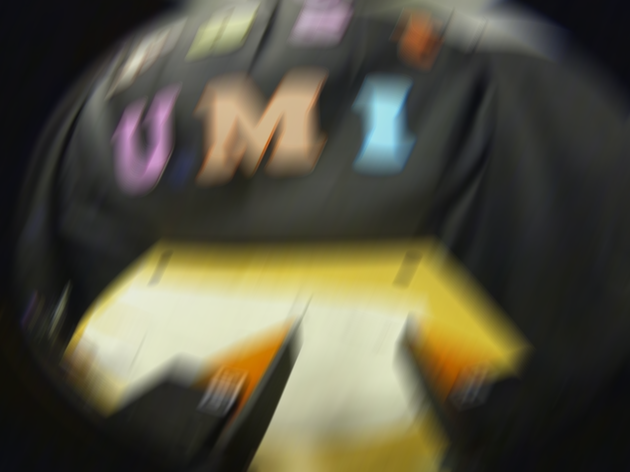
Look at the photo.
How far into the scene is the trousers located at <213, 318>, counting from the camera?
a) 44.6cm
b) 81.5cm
a) 44.6cm

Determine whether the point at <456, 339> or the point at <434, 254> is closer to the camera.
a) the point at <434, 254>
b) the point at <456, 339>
b) the point at <456, 339>

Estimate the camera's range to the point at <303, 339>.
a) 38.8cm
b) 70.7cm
a) 38.8cm

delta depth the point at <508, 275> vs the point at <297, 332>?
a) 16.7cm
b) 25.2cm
a) 16.7cm

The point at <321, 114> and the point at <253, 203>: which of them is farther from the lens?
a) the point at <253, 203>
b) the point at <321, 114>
a) the point at <253, 203>

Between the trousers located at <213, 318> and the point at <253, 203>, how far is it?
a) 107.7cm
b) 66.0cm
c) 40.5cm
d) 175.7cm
c) 40.5cm

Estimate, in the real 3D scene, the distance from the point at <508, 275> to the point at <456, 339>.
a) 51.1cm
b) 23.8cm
a) 51.1cm

